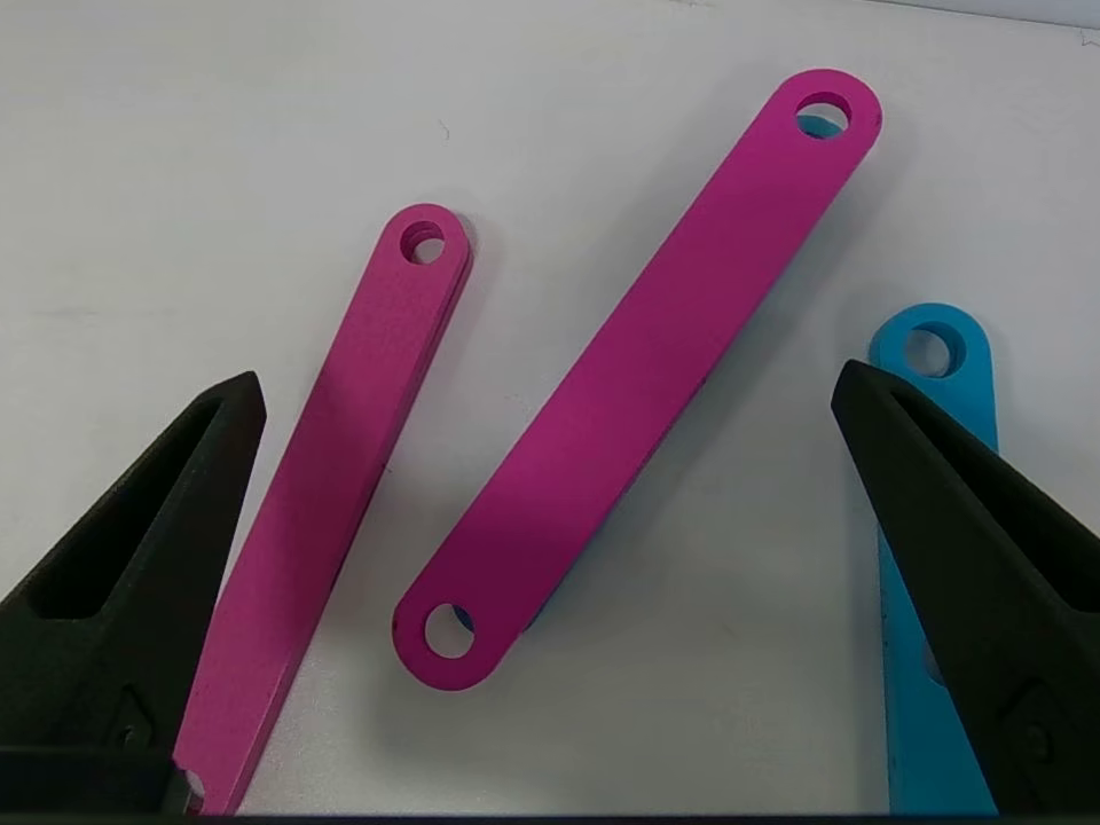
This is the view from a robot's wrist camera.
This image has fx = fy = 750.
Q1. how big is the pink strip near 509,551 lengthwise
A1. 13.0 cm

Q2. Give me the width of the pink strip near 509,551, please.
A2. 2.0 cm

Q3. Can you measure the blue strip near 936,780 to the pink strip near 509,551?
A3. 7.5 cm

